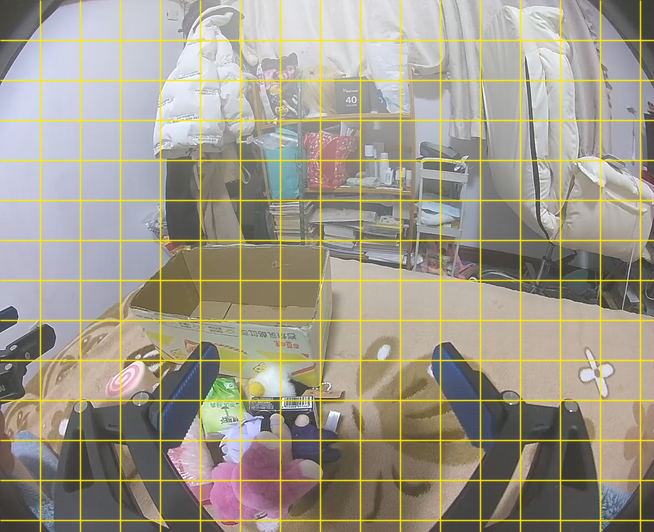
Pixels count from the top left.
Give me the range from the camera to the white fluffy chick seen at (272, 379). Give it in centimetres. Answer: About 24.9 centimetres.
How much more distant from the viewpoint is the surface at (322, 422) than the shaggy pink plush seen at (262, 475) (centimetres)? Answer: About 10.2 centimetres.
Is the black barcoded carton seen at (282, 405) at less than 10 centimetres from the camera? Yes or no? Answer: No.
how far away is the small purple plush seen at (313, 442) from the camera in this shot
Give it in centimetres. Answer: About 19.7 centimetres.
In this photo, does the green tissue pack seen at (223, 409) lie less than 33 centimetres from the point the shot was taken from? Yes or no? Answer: Yes.
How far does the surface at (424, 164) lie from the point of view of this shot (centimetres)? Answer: About 85.6 centimetres.
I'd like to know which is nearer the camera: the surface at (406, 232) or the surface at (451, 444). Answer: The surface at (451, 444).
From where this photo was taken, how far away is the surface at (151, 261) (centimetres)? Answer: About 116.4 centimetres.
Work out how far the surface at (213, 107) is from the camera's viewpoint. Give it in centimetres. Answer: About 75.9 centimetres.
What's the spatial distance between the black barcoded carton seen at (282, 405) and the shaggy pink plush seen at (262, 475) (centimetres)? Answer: About 8.3 centimetres.
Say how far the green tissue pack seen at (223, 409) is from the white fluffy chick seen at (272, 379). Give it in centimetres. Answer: About 6.6 centimetres.
